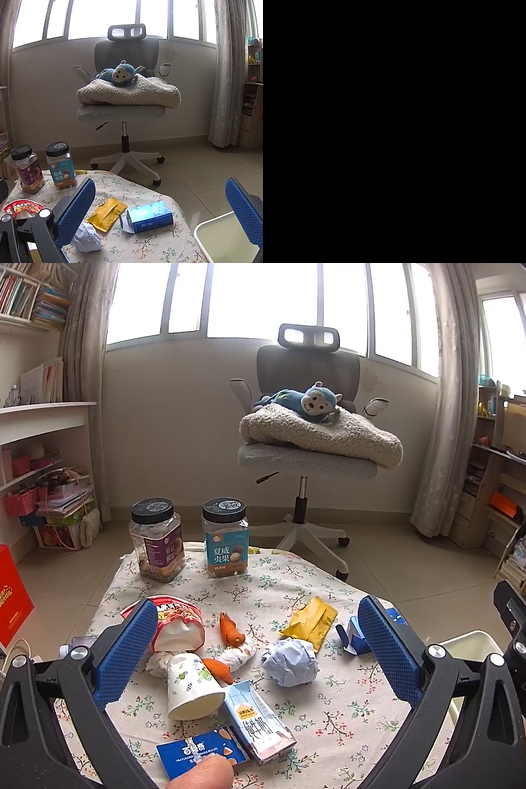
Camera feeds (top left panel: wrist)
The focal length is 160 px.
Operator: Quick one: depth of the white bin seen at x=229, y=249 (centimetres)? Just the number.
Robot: 33.1
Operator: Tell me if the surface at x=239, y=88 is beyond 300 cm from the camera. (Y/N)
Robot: N
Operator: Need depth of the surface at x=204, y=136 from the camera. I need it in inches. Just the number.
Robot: 63.7
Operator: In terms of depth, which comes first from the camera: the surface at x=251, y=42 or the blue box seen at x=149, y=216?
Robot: blue box seen at x=149, y=216
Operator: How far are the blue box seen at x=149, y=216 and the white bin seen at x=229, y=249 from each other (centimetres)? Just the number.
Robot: 29.7
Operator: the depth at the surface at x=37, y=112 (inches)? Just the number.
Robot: 51.4
